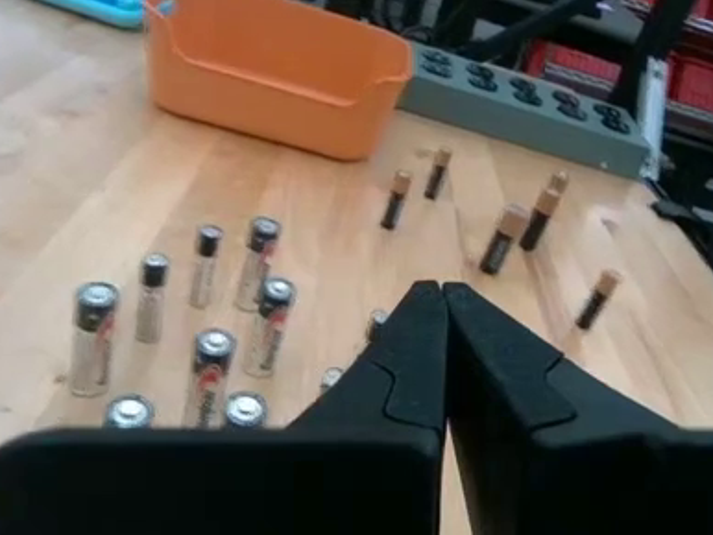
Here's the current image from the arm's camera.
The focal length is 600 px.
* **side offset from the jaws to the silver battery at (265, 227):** Left: 3 inches.
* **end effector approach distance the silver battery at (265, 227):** 7 inches.
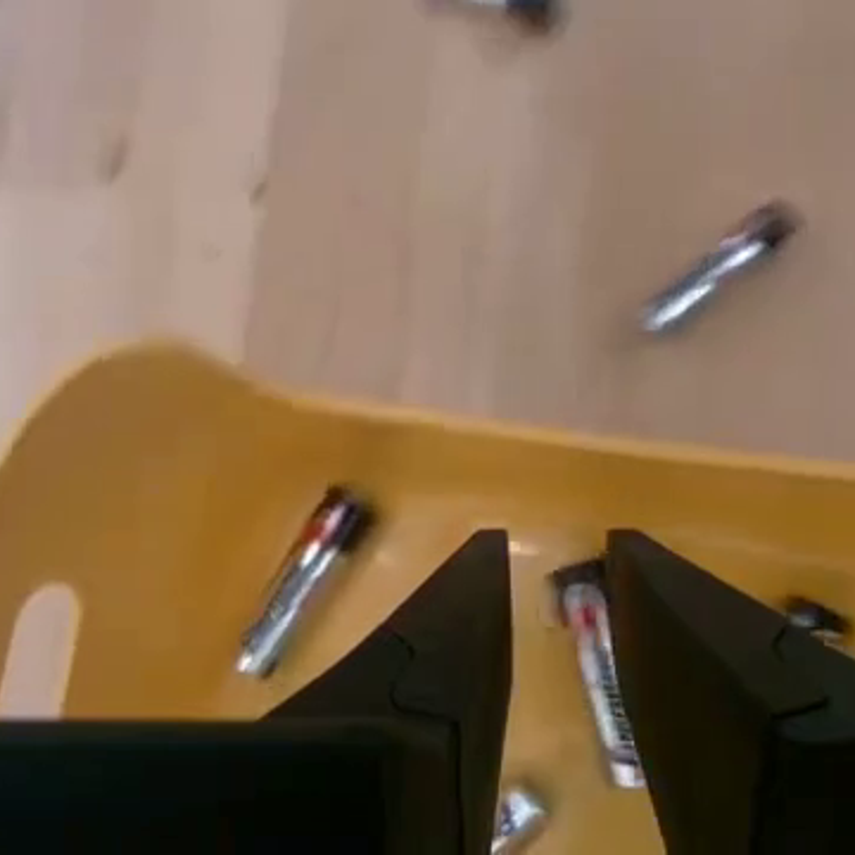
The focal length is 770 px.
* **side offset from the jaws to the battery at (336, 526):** Left: 2 inches.
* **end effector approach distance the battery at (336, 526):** 3 inches.
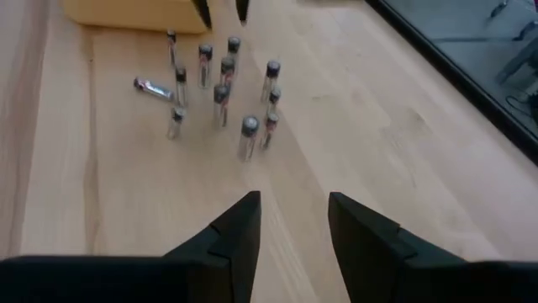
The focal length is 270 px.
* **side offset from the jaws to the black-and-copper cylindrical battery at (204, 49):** Left: 3 inches.
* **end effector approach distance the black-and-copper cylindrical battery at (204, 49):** 8 inches.
